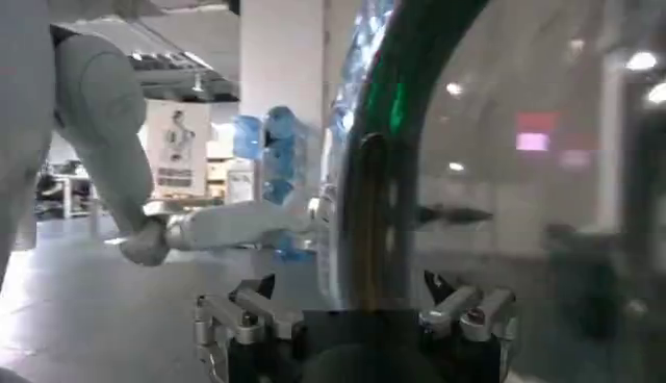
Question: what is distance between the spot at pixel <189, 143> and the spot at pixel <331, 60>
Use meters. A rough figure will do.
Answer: 1.7m

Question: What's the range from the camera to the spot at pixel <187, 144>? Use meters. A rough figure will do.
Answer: 3.6m

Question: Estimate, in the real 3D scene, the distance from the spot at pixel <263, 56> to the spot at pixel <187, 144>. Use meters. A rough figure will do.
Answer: 1.2m

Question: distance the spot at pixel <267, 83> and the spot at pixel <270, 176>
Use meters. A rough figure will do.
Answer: 1.0m

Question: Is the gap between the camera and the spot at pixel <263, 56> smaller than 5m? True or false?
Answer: True

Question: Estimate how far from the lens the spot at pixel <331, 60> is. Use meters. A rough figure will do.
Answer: 3.6m

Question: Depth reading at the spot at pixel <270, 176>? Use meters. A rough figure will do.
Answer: 3.6m

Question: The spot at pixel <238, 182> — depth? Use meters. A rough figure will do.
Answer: 3.6m

